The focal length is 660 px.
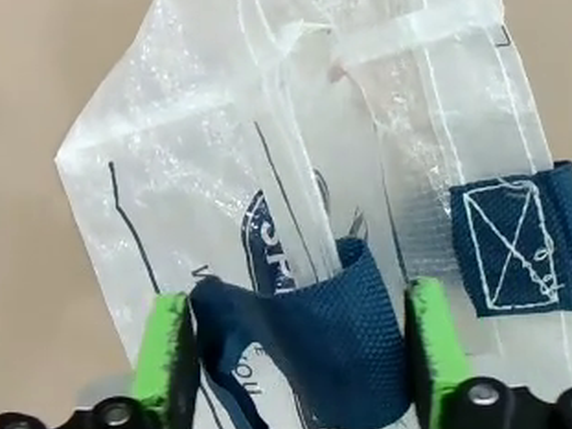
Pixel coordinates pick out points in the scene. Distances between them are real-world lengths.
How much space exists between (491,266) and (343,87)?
57 millimetres

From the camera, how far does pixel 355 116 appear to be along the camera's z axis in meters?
0.152

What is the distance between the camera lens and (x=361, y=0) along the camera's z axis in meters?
0.150

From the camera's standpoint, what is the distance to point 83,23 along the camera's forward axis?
1.197 ft

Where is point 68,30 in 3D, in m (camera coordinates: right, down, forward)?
(-0.128, -0.105, 0.363)

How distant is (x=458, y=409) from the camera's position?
3.91 inches

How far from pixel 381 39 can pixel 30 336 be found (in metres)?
0.297

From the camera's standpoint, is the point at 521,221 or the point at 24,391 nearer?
the point at 521,221

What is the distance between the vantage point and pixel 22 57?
0.356 m

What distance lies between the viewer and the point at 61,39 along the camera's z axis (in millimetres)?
362

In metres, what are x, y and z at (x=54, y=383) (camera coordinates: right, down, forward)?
(-0.138, 0.101, 0.370)

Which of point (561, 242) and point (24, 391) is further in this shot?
point (24, 391)

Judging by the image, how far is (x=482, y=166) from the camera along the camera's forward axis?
6.04 inches

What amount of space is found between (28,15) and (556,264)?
32.3cm

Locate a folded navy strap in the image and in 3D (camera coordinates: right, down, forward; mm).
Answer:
(306, 330), at (4, 23, 133)

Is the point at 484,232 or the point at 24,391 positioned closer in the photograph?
the point at 484,232

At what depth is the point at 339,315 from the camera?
0.431 ft

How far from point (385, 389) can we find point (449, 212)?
48mm
